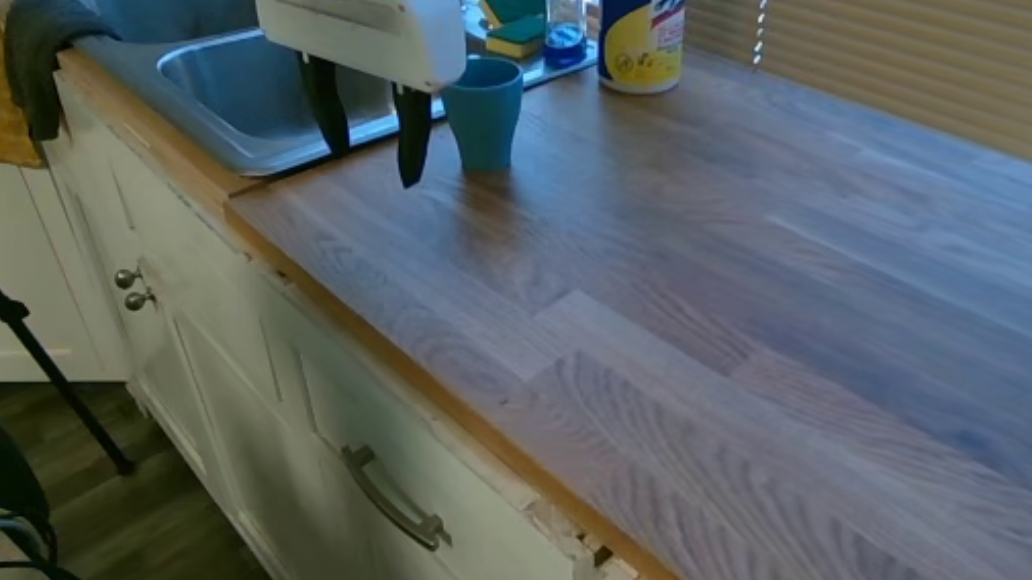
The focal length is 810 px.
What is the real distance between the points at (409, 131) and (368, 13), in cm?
9.3
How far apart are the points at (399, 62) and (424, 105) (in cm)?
5.0
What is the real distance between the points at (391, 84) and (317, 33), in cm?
7.4
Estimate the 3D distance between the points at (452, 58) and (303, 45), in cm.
14.7
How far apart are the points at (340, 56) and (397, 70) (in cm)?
6.3
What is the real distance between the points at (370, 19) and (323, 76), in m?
0.101
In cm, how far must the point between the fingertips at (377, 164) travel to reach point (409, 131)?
7.5
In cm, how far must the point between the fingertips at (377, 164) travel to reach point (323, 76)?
8.3
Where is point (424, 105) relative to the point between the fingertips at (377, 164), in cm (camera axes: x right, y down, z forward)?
5.1, -4.2, -6.0
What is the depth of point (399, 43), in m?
0.571
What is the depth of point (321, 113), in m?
0.676
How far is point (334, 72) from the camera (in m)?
0.666
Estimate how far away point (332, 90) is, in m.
0.670
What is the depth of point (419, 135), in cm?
63.5
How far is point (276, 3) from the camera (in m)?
0.635
